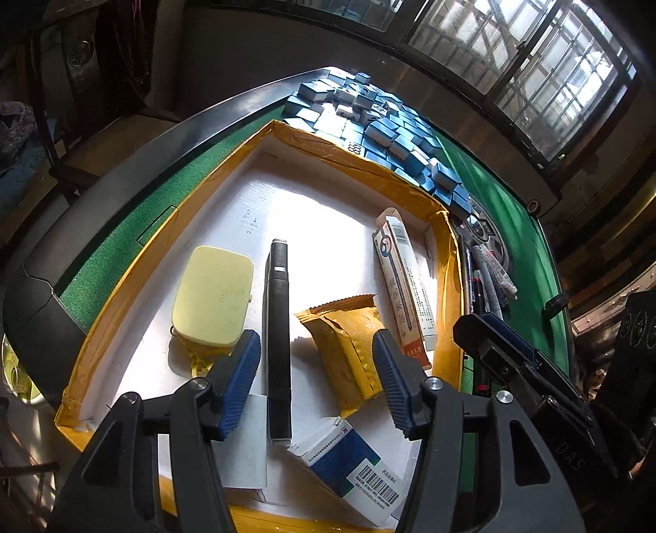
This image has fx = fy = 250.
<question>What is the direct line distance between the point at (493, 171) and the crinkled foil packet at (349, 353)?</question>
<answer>About 793 millimeters</answer>
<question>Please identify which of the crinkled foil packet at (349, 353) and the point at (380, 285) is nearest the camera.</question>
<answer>The crinkled foil packet at (349, 353)</answer>
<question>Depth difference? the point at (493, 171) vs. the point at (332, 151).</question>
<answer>About 358 millimeters</answer>
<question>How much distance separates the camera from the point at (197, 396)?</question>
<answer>About 69 millimeters</answer>
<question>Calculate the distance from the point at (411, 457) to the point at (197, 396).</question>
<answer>About 176 millimeters</answer>
